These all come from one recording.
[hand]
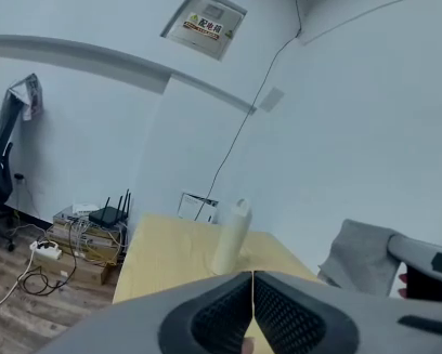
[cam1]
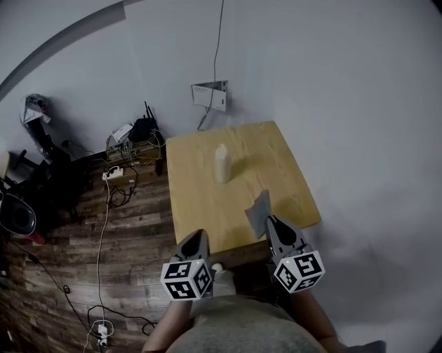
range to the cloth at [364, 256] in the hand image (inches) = 6
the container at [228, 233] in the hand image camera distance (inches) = 15
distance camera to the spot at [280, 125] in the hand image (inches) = 38
